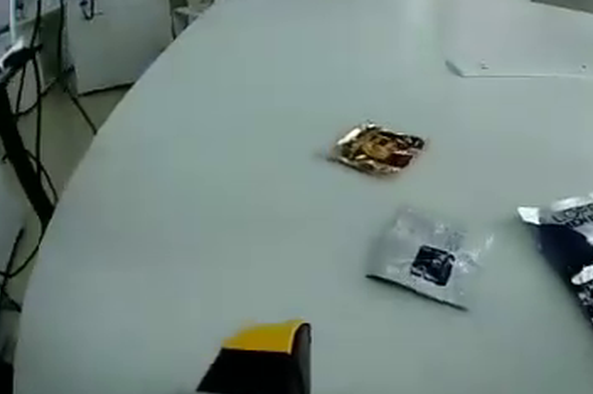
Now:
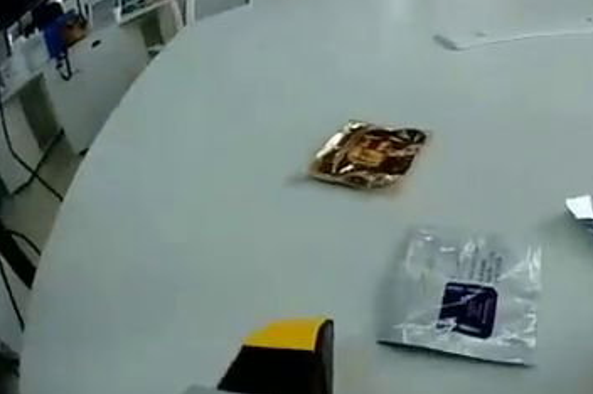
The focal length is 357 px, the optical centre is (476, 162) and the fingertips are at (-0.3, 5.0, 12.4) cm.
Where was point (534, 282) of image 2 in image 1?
[483, 259]
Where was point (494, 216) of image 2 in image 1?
[464, 209]
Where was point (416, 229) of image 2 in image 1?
[405, 208]
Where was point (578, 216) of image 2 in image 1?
[525, 220]
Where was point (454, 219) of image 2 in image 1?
[434, 205]
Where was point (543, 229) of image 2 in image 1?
[499, 225]
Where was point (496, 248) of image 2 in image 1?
[459, 230]
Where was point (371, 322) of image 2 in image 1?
[363, 263]
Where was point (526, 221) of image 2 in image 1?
[487, 217]
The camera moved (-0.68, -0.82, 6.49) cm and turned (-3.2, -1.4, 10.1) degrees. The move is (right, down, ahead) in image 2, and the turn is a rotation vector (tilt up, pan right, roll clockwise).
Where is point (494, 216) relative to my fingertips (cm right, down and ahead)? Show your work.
In image 1: (464, 209)
Lens distortion: small
Corrected for the turn = (464, 209) rotated by (3.2, 1.4, -10.1) degrees = (479, 190)
Shift in y = 190 - 216 = -26 px
Pixels from centre = 190 - 162 = 28 px
Depth = (focal length * move down - pixels from centre * move ahead) / shift = (357 * (-0.82) - 28 * 6.49) / (-26) = (-292.74 - 181.72) / (-26) = -474.46 / (-26) = 18.2 cm
Right of the camera = (x - centre x) * depth / focal length = (494 - 476) * 18.2 / 357 = 0.9 cm
Down from the camera = (y - centre y) * depth / focal length = (216 - 162) * 18.2 / 357 = 2.8 cm
Offset = (right, down, depth) - fingertips = (0.9, 2.8, 18.2) - (-0.3, 5.0, 12.4) = (1.2, -2.2, 5.8) cm
If I closed now, would that point be between the fingertips? no
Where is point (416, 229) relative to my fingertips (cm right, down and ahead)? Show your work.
In image 1: (405, 208)
Lens distortion: small
Corrected for the turn = (405, 208) rotated by (3.2, 1.4, -10.1) degrees = (422, 199)
Shift in y = 199 - 229 = -30 px
Pixels from centre = 199 - 162 = 37 px
Depth = (focal length * move down - pixels from centre * move ahead) / shift = (357 * (-0.82) - 37 * 6.49) / (-30) = (-292.74 - 240.13) / (-30) = -532.87 / (-30) = 17.8 cm
Right of the camera ≈ -3.0 cm
Down from the camera ≈ 3.5 cm
Offset = (right, down, depth) - fingertips = (-3.0, 3.5, 17.8) - (-0.3, 5.0, 12.4) = (-2.7, -1.5, 5.4) cm
If I closed now, would that point be between the fingertips? no
